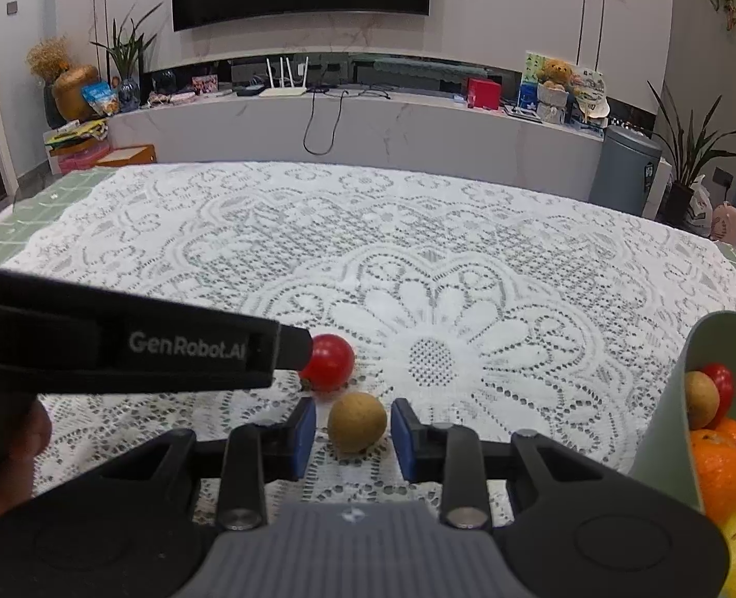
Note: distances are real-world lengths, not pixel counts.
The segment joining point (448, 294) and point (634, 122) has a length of 76.3 inches.
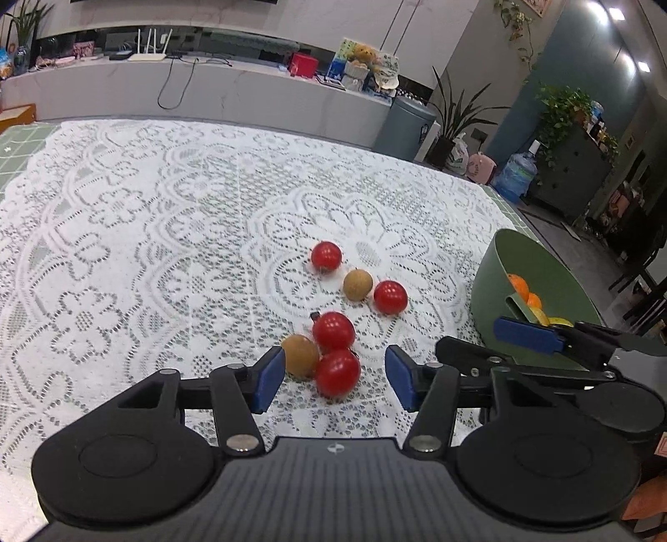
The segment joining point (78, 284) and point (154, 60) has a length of 60.8 inches.
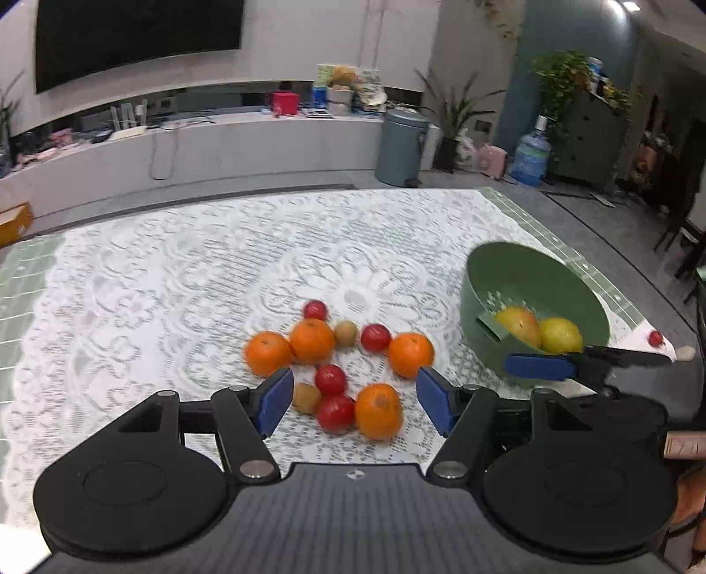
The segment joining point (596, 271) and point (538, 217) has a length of 58.8 inches.
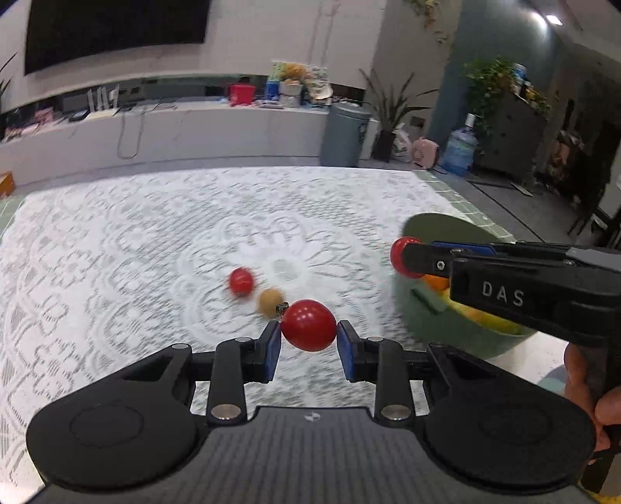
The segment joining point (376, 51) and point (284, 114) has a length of 36.6 inches.
